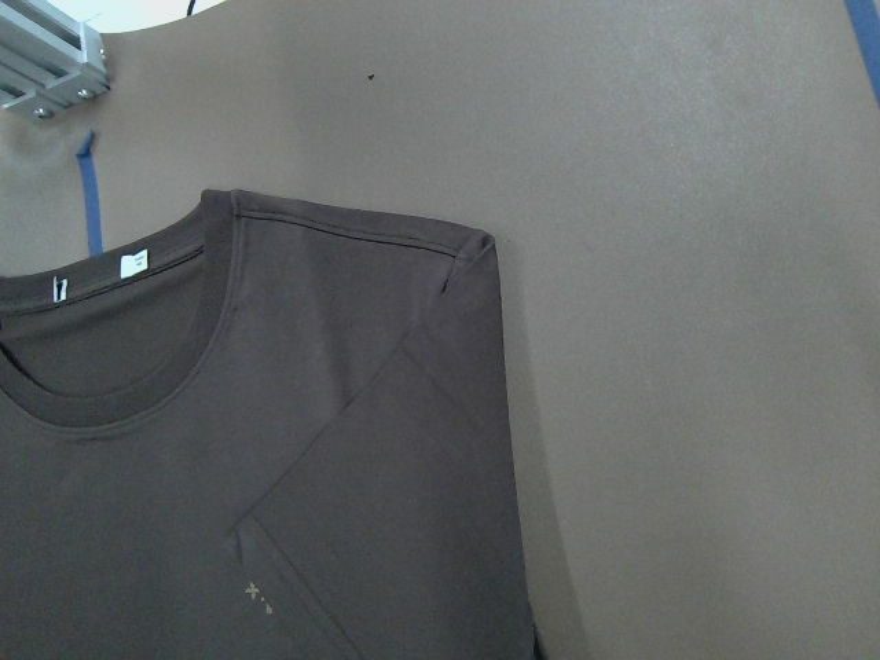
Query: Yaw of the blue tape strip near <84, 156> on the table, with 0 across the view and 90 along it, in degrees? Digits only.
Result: 82
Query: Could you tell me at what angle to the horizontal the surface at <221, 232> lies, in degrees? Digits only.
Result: 5
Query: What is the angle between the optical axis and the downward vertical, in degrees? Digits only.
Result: 19
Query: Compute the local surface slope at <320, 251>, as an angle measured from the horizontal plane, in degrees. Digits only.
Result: 0
